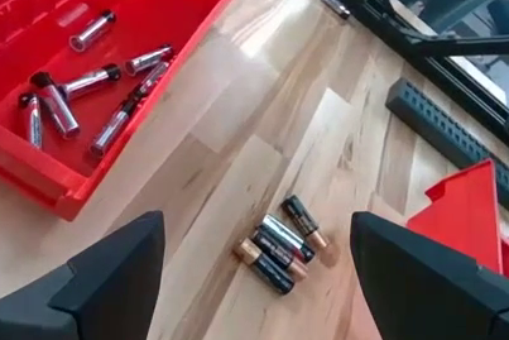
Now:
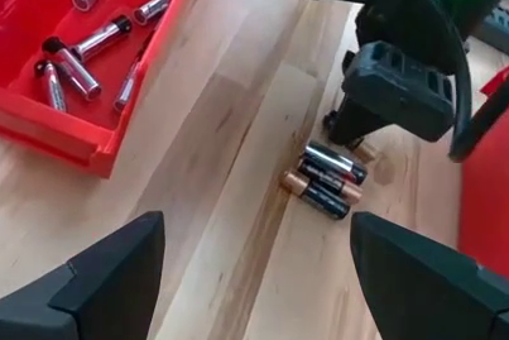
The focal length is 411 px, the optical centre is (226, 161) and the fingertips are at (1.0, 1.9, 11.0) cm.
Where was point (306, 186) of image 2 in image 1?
[257, 257]
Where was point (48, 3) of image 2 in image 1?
[46, 39]
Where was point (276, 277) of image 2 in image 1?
out of view
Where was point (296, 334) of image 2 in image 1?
out of view
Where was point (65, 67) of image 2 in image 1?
[49, 103]
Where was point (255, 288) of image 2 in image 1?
out of view
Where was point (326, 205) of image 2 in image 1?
[272, 278]
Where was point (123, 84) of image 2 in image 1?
[102, 129]
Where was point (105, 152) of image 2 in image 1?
[75, 197]
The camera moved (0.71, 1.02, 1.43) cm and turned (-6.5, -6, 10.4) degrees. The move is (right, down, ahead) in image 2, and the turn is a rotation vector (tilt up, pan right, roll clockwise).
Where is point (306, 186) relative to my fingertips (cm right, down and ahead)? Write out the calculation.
In image 1: (257, 257)
Lens distortion: small
With the camera's turn undone = (257, 257) rotated by (6.5, 6, -10.4) degrees = (312, 199)
Shift in y = 199 - 186 = 13 px
Pixels from centre = 199 - 161 = 38 px
Depth = (focal length · move down - pixels from centre · move ahead) / shift = (411 · 1.02 - 38 · 1.43) / 13 = (419.22 - 54.34) / 13 = 364.88 / 13 = 28.1 cm
Right of the camera = (x - centre x) · depth / focal length = (306 - 226) · 28.1 / 411 = 5.5 cm
Down from the camera = (y - centre y) · depth / focal length = (186 - 161) · 28.1 / 411 = 1.7 cm
From the fingertips = (right, down, depth) - fingertips = (5.5, 1.7, 28.1) - (1.0, 1.9, 11.0) = (4.5, -0.2, 17.1) cm
If I closed now, would that point be between the fingertips? no
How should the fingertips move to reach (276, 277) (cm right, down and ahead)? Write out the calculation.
In image 1: out of view, so can't triangulate
Estimated depth ≈ 24.9 cm
Right of the camera = (x - centre x) · depth / focal length = (276 - 226) · 24.9 / 411 = 3.0 cm
Down from the camera = (y - centre y) · depth / focal length = (277 - 161) · 24.9 / 411 = 7.0 cm
From the fingertips = (right, down, depth) - fingertips = (3.0, 7.0, 24.9) - (1.0, 1.9, 11.0) = (2.0, 5.1, 13.9) cm
If I closed now, would that point be between the fingertips? no
